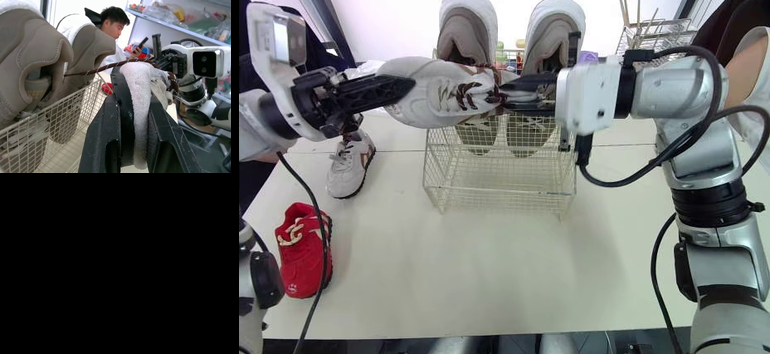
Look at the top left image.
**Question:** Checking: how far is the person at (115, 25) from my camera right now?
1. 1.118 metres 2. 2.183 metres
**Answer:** 1.

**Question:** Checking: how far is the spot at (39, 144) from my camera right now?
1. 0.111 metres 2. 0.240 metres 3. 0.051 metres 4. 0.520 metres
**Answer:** 2.

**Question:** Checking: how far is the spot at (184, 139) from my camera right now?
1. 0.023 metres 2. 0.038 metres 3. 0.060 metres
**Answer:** 3.

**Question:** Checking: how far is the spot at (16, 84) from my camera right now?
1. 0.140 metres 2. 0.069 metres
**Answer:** 1.

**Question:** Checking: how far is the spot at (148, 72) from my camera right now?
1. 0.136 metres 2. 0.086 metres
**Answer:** 2.

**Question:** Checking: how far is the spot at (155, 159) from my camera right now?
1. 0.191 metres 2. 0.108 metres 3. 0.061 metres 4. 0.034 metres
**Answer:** 3.

